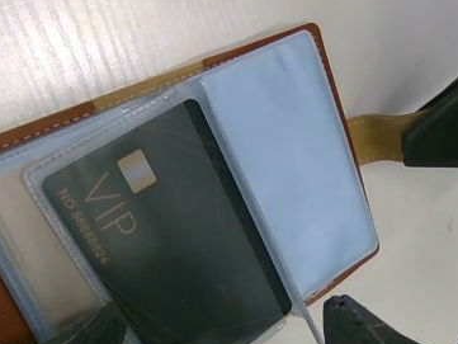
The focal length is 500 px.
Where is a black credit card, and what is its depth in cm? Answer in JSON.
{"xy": [150, 206], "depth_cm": 15.3}
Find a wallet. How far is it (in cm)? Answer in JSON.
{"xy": [66, 213], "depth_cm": 14.0}
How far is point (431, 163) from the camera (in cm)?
19.3
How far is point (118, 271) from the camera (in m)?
0.150
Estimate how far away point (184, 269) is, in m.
0.162
